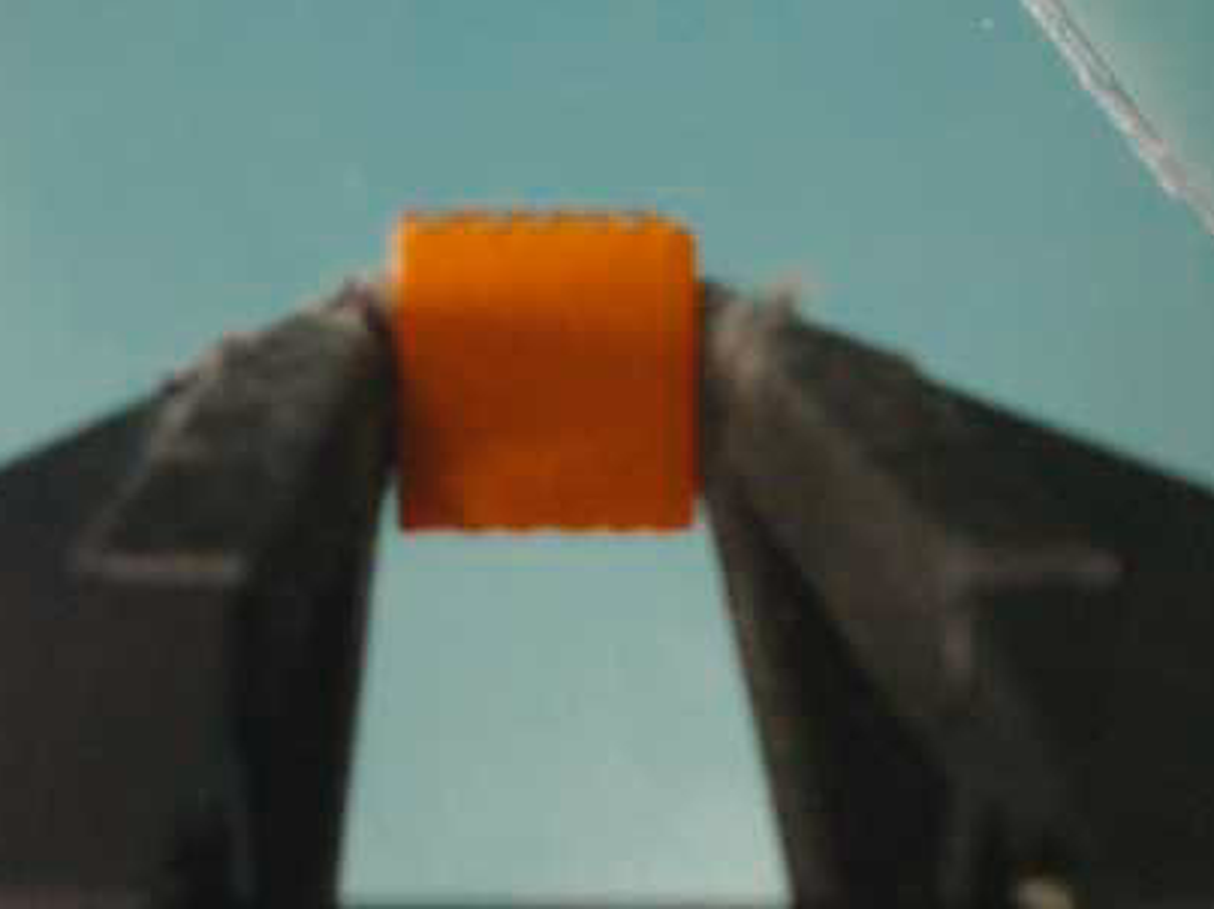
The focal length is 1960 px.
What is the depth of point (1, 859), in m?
0.077
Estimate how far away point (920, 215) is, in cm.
36.3
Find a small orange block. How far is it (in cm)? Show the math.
Position in the image: (546, 329)
Edges: (543, 215), (543, 525)
Size in pixels = 525 - 215 = 310 px
Actual size ≈ 2.2 cm
Depth = focal length × actual size / size in pixels = 1960 × 2.2 / 310 = 13.9 cm
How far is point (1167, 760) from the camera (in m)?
0.077
